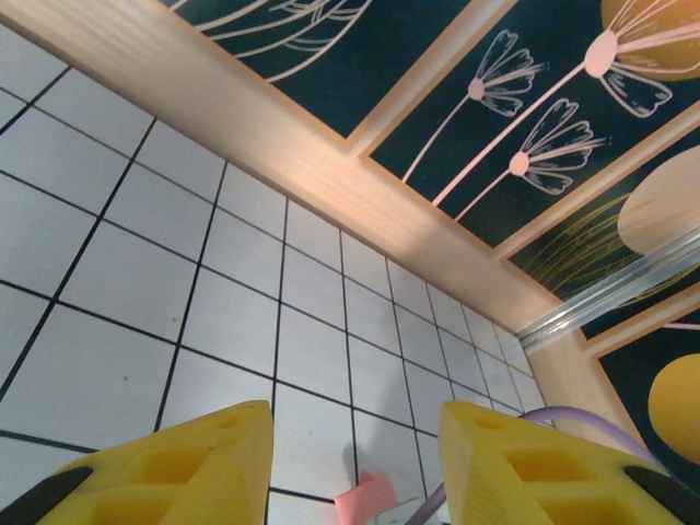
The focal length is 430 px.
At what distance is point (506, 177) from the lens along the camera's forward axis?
677mm

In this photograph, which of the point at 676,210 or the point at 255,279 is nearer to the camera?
the point at 255,279

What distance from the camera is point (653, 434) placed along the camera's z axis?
0.723 metres

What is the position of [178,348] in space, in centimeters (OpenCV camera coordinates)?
(-14.6, 7.2, 37.2)

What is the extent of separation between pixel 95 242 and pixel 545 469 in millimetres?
401

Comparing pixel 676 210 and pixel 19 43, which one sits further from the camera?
pixel 676 210

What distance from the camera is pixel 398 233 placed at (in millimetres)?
733

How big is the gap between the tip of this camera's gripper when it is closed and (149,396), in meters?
0.290

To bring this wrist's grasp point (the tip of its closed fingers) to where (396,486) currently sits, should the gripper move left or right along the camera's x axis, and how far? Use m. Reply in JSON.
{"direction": "right", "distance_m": 0.049}

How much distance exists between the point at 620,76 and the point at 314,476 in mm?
628

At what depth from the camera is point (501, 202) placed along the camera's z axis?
0.710 metres

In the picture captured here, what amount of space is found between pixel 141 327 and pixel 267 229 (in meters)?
0.230

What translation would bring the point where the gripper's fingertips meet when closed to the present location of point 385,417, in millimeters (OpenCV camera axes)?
(42, 141, 402)

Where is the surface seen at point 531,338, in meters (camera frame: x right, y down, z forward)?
(0.403, 0.162, 0.948)

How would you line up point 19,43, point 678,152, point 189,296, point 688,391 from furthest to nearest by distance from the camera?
point 688,391
point 678,152
point 19,43
point 189,296

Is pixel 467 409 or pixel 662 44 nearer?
pixel 467 409

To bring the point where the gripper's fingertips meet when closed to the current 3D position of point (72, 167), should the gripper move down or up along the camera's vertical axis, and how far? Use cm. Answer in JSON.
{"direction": "up", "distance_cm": 12.6}

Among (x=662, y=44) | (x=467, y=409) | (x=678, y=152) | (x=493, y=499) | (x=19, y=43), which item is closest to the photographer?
(x=493, y=499)

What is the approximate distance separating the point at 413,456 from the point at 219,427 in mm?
464

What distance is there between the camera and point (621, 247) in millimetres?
812

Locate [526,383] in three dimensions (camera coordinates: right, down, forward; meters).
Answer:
(0.340, 0.225, 0.818)

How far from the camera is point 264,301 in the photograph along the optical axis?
47.5cm

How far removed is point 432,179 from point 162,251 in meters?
0.414

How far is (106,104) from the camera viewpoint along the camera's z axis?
48.9cm

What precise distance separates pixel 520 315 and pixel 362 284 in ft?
1.502

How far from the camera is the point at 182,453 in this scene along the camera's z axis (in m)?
0.072

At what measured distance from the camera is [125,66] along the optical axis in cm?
51.6
